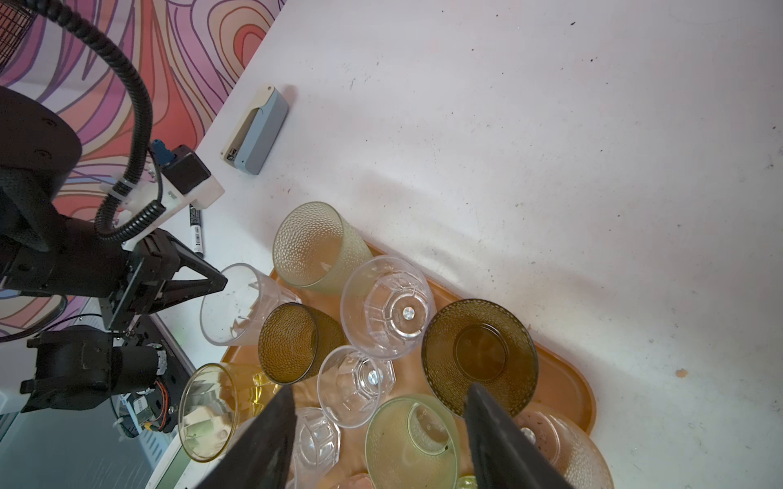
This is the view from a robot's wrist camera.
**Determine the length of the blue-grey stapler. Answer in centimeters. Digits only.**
14.2

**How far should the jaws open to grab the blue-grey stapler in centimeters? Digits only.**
6.6

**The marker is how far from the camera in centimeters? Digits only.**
48.8

